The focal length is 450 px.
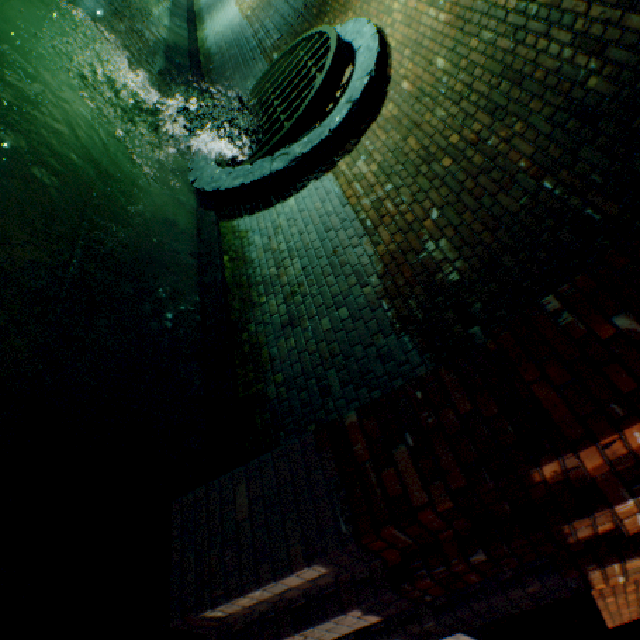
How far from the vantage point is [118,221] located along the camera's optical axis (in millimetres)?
4812

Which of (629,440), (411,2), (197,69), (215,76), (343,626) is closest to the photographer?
(629,440)

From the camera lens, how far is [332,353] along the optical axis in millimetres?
3747

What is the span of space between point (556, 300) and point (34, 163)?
4585 mm

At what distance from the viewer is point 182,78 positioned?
1056 centimetres

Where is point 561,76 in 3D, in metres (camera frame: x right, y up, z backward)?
(1.78, 1.81, -3.35)

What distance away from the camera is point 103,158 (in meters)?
5.32

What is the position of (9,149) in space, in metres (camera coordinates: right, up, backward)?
(-2.83, 1.55, -3.96)

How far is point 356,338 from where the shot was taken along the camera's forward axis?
12.2 ft

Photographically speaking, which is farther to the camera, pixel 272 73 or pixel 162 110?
pixel 162 110

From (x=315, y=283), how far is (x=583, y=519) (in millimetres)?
2908

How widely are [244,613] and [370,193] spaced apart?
382 centimetres

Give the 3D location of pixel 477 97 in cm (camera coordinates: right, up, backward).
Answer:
(144, 205, -415)

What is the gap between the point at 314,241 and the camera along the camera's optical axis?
15.7ft

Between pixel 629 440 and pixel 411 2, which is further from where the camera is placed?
pixel 411 2

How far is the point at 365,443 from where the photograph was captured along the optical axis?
2.35 meters

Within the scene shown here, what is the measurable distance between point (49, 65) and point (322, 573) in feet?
21.5

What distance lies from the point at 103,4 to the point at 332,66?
674 centimetres

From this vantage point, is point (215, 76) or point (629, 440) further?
point (215, 76)

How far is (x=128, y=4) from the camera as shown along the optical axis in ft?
36.7

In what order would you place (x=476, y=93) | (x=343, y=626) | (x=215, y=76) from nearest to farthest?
1. (x=343, y=626)
2. (x=476, y=93)
3. (x=215, y=76)

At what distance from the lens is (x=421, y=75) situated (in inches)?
198

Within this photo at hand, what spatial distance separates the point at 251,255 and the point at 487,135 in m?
2.75
